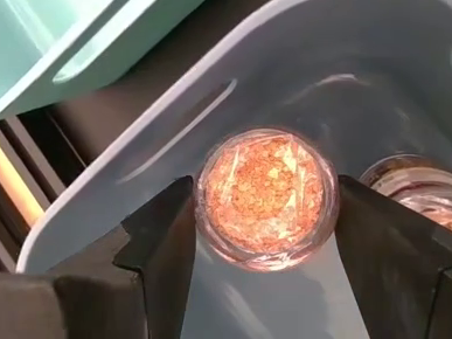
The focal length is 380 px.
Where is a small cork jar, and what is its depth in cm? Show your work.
Pixel: (265, 199)
Opposite edges: (266, 129), (266, 270)
Size in pixels = 270 - 129 = 141 px
Physical size ≈ 3.6 cm
Depth = focal length × physical size / size in pixels = 380 × 3.6 / 141 = 9.7 cm
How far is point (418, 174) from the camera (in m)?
0.123
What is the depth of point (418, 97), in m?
0.139
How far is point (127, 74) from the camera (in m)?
0.179
